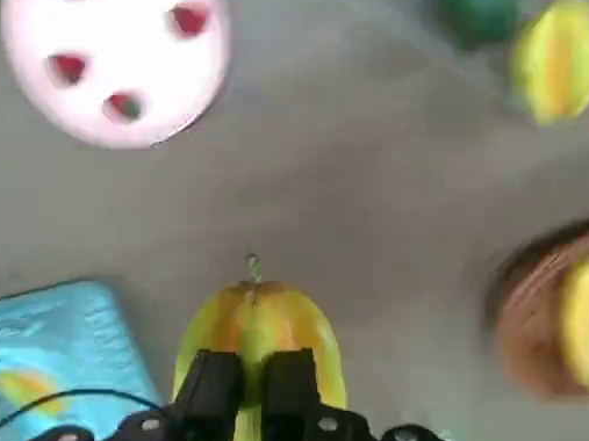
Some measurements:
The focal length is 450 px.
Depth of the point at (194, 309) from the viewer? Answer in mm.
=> approximately 559 mm
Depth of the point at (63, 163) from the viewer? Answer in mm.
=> approximately 478 mm
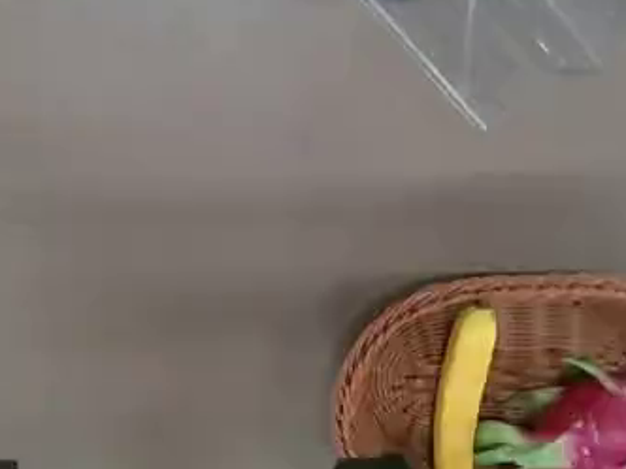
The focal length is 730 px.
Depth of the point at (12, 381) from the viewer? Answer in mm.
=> approximately 679 mm
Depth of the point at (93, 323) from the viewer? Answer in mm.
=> approximately 671 mm
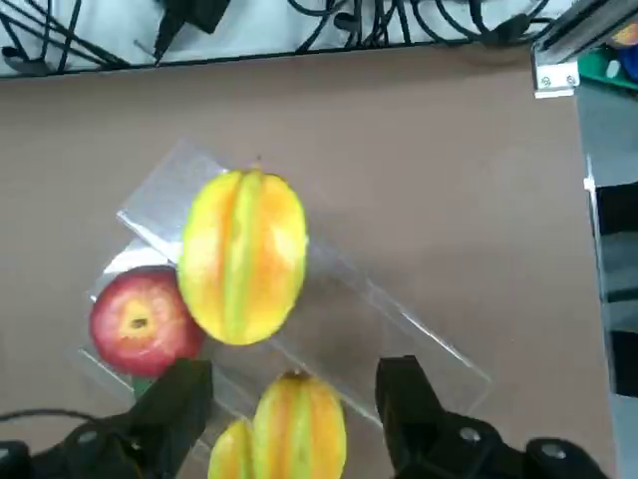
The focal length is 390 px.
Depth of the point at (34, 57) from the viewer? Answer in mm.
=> approximately 403 mm
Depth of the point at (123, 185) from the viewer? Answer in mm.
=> approximately 411 mm
